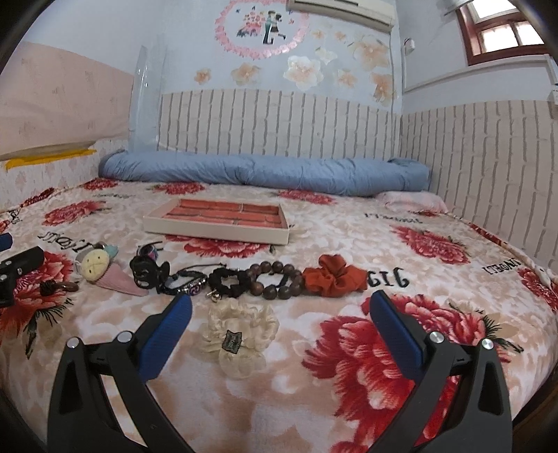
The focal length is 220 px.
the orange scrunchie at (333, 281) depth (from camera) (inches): 10.9
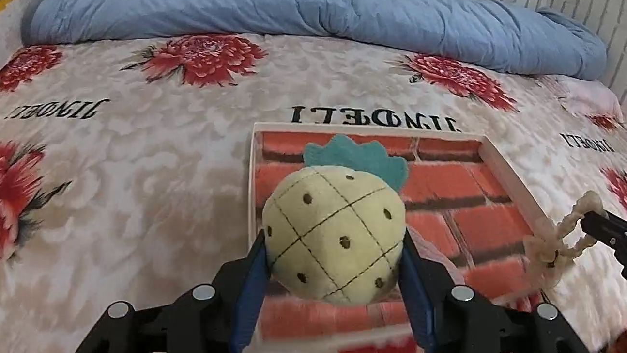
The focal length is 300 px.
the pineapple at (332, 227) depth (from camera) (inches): 3.9
